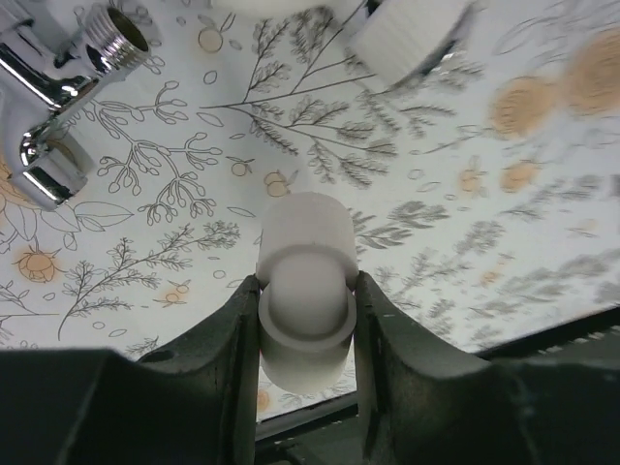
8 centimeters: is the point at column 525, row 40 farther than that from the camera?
Yes.

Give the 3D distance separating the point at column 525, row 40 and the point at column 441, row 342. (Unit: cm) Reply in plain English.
The straight-line distance between the point at column 525, row 40 and the point at column 441, row 342 is 14.6 centimeters.

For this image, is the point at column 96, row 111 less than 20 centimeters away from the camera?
Yes.

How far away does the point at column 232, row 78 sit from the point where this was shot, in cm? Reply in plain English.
The point at column 232, row 78 sits 15.4 centimeters from the camera.

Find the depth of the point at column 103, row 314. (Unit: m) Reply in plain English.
From the viewpoint of this photo, the point at column 103, row 314 is 0.213 meters away.

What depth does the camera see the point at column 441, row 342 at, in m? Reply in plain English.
From the lens, the point at column 441, row 342 is about 0.083 meters away.

